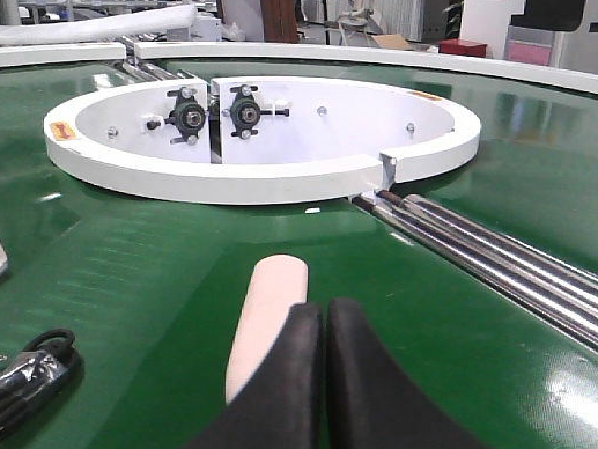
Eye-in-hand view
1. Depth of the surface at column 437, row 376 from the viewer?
roughly 38.0 centimeters
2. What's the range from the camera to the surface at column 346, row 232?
roughly 57.9 centimeters
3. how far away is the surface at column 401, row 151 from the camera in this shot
roughly 69.9 centimeters
